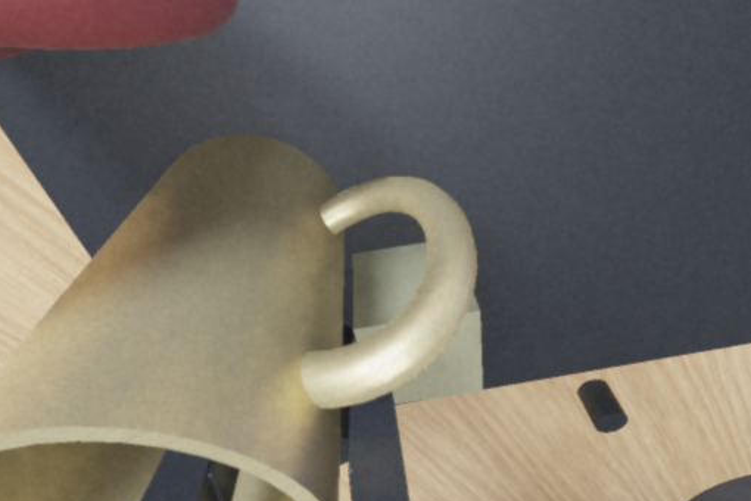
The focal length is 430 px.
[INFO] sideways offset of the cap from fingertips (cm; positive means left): -12.4
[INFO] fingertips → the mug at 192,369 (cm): 4.1
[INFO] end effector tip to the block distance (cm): 4.8
